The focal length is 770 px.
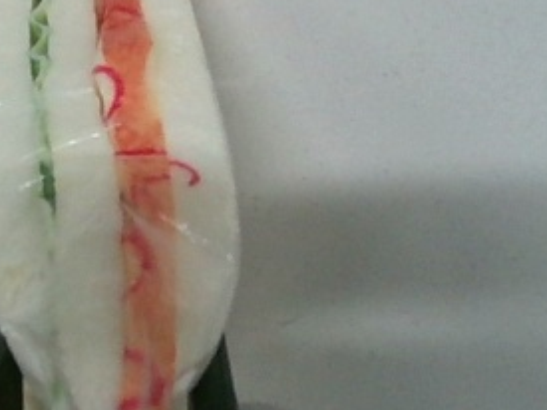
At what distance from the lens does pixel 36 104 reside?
0.14 meters

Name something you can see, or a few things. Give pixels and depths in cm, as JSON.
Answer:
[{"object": "sandwich", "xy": [98, 207], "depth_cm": 13.4}]

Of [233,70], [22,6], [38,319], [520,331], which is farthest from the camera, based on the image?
[520,331]

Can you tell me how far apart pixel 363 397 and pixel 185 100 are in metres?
0.12

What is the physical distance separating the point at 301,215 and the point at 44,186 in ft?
0.33

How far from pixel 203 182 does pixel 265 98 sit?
0.08 meters

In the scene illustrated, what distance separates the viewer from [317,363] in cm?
22.9

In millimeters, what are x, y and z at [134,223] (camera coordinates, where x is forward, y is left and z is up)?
(136, 25, -3)

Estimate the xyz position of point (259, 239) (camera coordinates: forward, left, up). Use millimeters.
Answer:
(221, 4, -9)

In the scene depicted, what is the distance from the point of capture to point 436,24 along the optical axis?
217 mm

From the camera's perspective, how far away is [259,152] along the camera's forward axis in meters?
0.22

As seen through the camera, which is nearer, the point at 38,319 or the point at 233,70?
the point at 38,319

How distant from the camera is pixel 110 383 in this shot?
0.441 ft

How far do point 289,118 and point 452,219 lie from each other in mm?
54

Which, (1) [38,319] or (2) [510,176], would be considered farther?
(2) [510,176]

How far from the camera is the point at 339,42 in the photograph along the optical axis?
0.21 meters

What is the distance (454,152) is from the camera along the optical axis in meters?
0.22

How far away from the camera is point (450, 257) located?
229mm
